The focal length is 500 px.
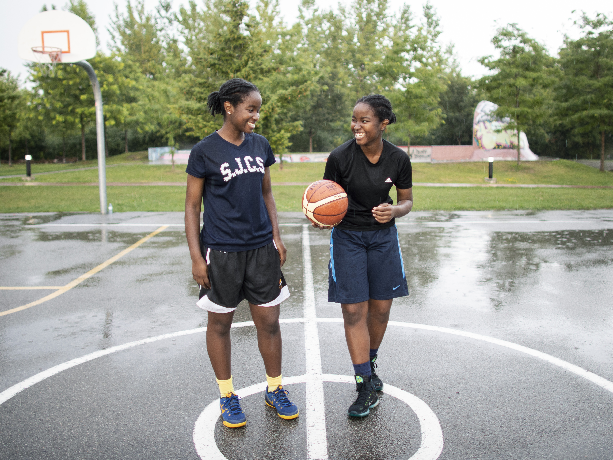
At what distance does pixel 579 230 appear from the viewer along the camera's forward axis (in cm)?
1069

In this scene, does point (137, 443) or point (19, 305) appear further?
point (19, 305)

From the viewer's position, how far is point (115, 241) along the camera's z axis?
951 centimetres

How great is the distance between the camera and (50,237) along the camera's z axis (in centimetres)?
984

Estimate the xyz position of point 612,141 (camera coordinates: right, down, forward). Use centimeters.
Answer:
(2671, -769, 4395)

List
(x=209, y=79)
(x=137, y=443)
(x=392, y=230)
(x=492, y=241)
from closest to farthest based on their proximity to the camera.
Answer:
(x=137, y=443) → (x=392, y=230) → (x=492, y=241) → (x=209, y=79)

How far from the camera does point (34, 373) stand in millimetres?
3973

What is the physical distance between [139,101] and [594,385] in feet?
142

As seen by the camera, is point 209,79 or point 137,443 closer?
point 137,443

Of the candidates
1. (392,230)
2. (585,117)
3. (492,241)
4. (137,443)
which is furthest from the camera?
(585,117)

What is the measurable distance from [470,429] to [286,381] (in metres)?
1.38

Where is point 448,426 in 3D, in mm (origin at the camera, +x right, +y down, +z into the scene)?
(906, 1256, 3202)

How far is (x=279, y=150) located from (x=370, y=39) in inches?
1809

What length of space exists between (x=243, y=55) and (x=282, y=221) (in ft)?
29.8

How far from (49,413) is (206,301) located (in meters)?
1.36

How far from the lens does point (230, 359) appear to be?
362 centimetres

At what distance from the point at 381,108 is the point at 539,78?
31405 millimetres

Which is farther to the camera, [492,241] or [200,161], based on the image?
[492,241]

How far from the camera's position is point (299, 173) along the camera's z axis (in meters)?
31.6

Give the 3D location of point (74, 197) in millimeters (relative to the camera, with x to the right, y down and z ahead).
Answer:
(-8354, -1182, 17776)

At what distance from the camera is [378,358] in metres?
4.27

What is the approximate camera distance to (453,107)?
52.1 meters

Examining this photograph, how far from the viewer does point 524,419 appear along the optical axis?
10.8 feet
